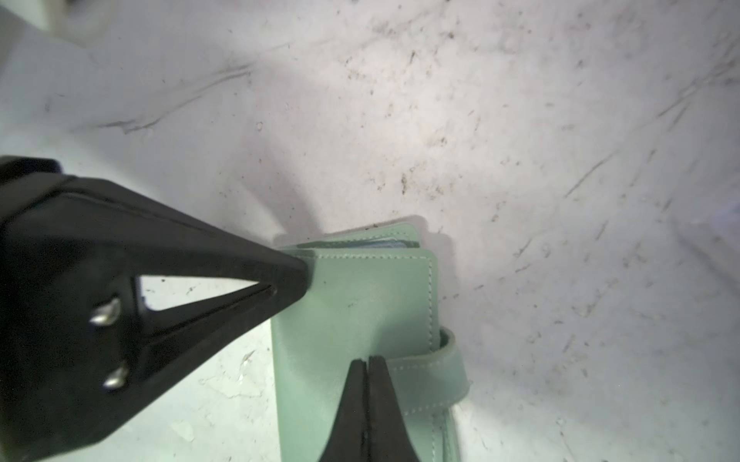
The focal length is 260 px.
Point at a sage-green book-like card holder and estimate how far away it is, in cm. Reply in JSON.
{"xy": [366, 310], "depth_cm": 10.8}
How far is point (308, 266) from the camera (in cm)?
11.6
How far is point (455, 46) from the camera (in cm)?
10.4
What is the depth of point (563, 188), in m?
0.10
